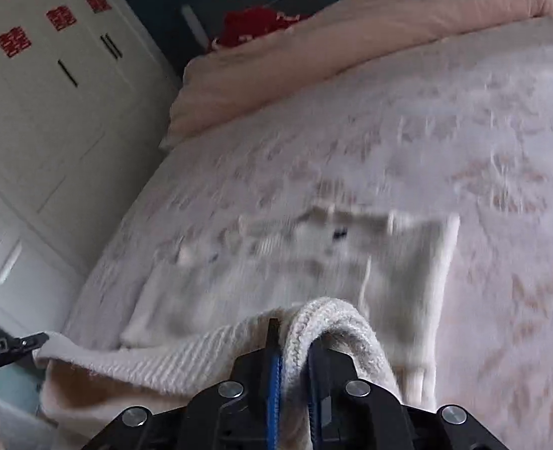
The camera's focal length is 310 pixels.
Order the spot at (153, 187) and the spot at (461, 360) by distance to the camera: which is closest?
spot at (461, 360)
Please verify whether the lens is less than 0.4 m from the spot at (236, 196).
No.
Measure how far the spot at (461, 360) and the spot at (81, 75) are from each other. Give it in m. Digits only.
2.03
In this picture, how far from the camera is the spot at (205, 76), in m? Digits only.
1.12
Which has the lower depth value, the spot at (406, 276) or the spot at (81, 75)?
spot at (406, 276)
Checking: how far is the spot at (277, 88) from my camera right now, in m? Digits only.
0.96
